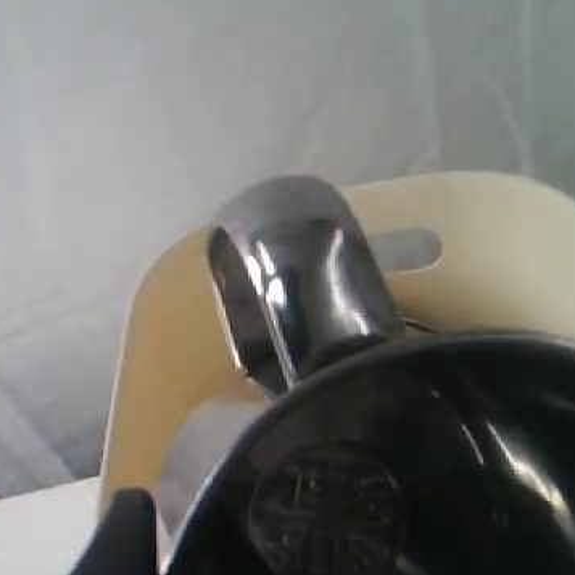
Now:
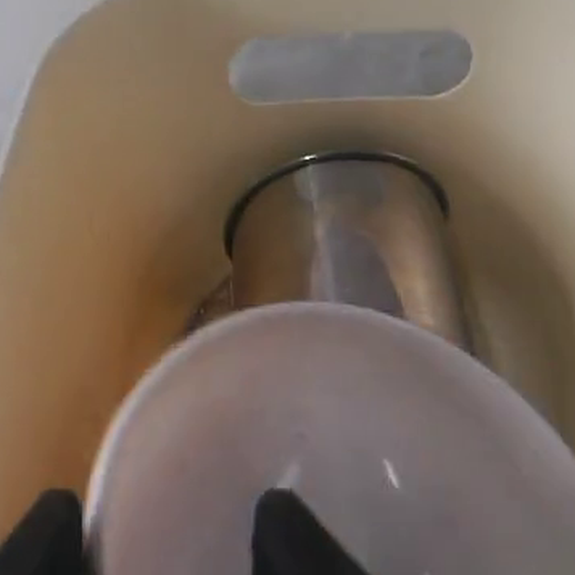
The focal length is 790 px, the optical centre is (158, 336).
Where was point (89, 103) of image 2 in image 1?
[173, 312]
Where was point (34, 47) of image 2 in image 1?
[126, 257]
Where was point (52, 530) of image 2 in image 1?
on the gripper
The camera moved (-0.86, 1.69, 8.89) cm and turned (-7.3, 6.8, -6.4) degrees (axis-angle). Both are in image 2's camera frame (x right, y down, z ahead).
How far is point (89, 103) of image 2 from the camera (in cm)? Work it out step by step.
In image 1: (173, 312)
Lens distortion: small
Without the rotation = (173, 312) rotated by (7.3, -6.8, 6.4) degrees = (87, 207)
Parallax in y = 207 - 103 = 104 px
Pixels from centre = 207 - 336 = -129 px
Depth = (focal length * move down - pixels from centre * move ahead) / parallax = (790 * 1.69 - (-129) * 8.89) / 104 = (1335.1 - (-1146.81)) / 104 = 2481.91 / 104 = 23.9 cm
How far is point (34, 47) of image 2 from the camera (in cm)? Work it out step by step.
In image 1: (126, 257)
Lens distortion: small
Without the rotation = (126, 257) rotated by (7.3, -6.8, 6.4) degrees = (45, 143)
Parallax in y = 143 - 47 = 96 px
Pixels from centre = 143 - 336 = -193 px
Depth = (focal length * move down - pixels from centre * move ahead) / parallax = (790 * 1.69 - (-193) * 8.89) / 96 = (1335.1 - (-1715.77)) / 96 = 3050.87 / 96 = 31.8 cm
